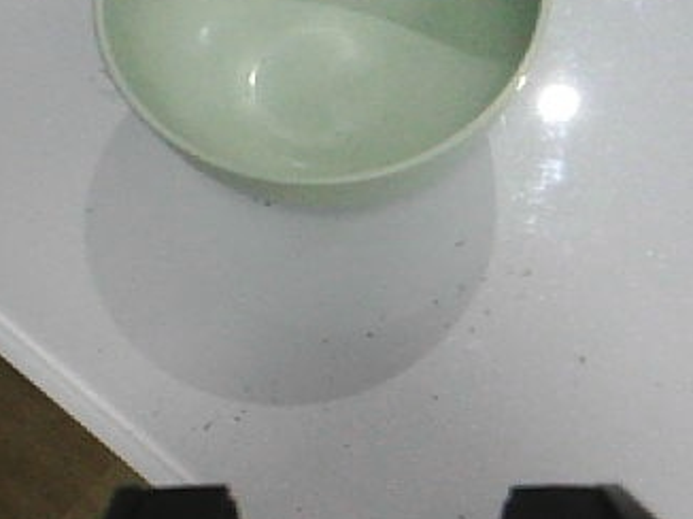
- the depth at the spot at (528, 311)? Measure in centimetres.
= 33.1
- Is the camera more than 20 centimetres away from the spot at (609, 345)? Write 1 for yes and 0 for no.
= 1
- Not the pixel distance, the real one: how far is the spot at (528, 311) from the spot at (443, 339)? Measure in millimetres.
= 29
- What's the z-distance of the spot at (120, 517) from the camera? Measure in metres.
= 0.103
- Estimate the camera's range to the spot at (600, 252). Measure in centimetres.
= 33.8
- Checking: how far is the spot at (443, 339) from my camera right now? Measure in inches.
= 12.9
